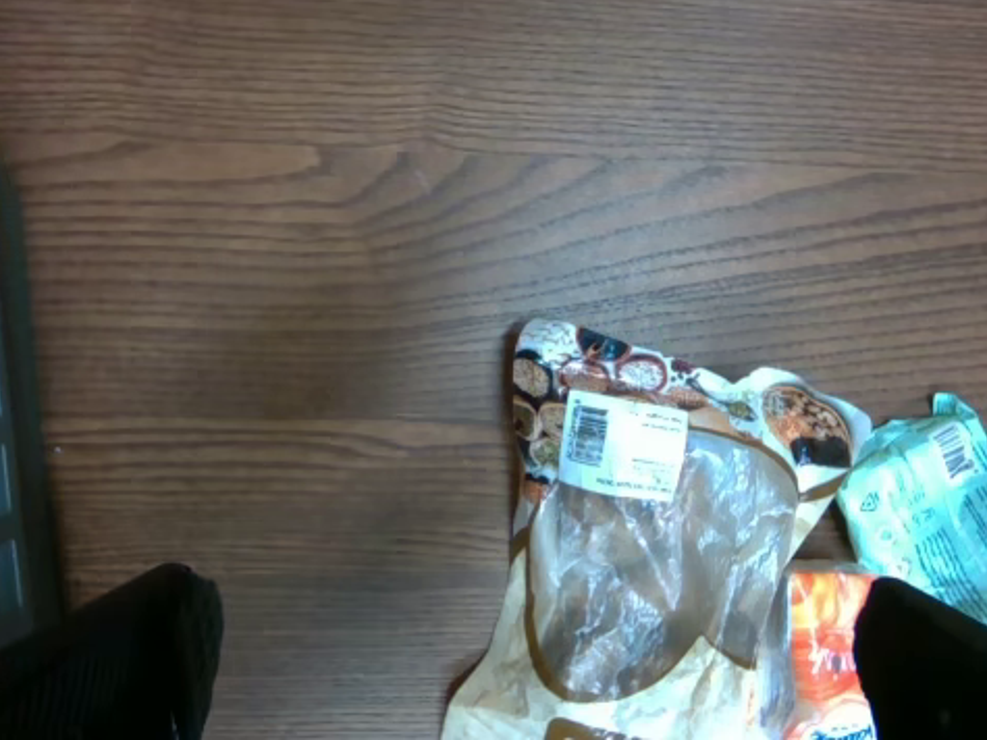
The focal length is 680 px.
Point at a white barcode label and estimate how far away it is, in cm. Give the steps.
Pixel: (624, 439)
Opposite edges: (563, 436), (681, 458)
Apparent span = √((681 − 563)² + (458 − 436)²) = 120 px
Physical span ≈ 4.8 cm
Depth = focal length × physical span ÷ apparent span = 680 × 4.8 ÷ 120 = 27.2 cm
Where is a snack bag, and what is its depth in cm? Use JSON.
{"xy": [938, 529], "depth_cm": 31.3}
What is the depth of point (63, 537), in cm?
29.7
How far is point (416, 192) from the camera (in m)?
0.304
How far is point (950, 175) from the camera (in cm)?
32.7
